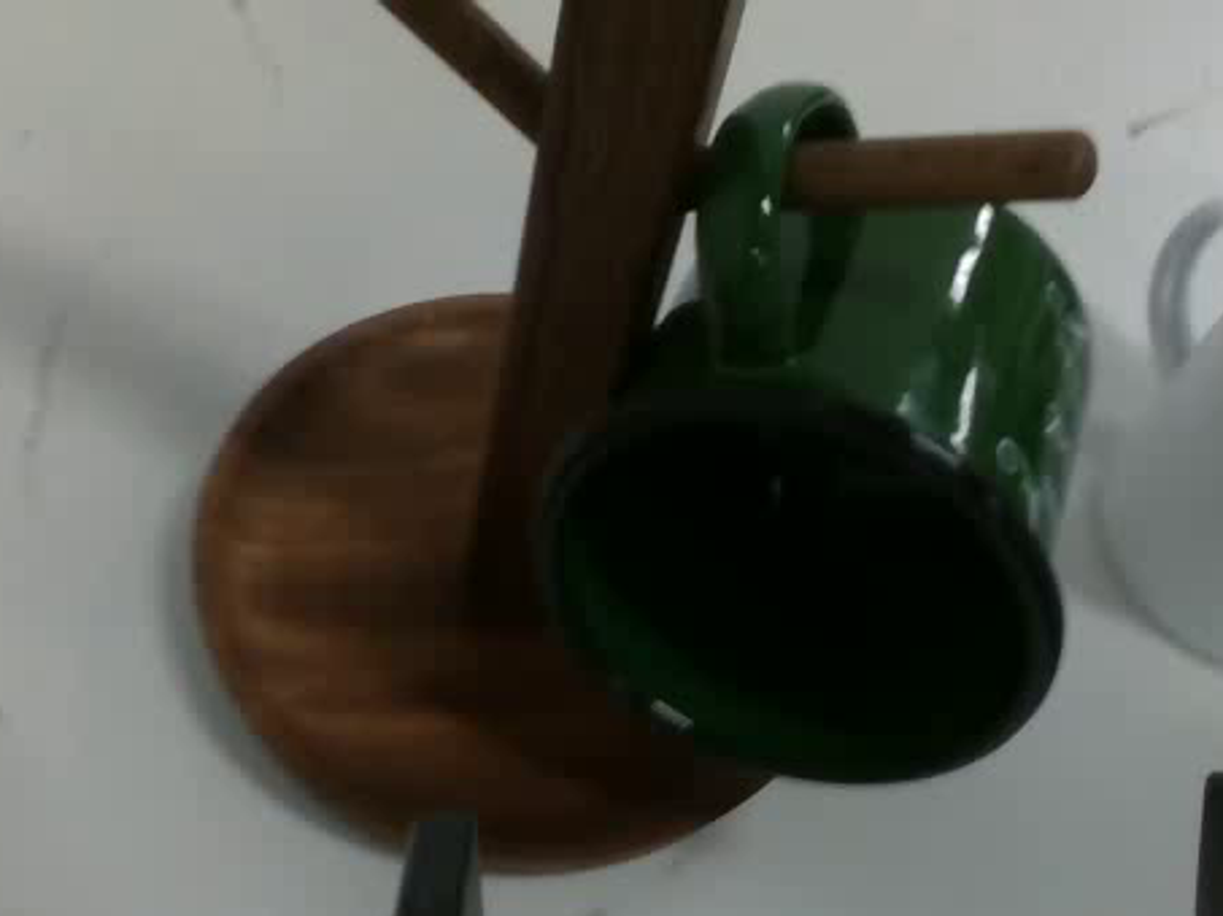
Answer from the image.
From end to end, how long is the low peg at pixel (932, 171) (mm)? 44
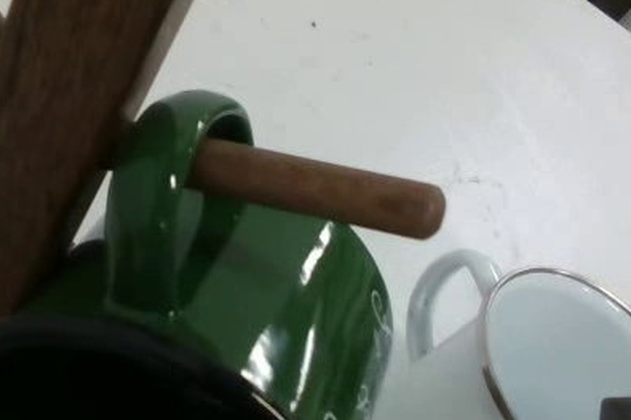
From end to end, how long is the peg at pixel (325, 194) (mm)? 43
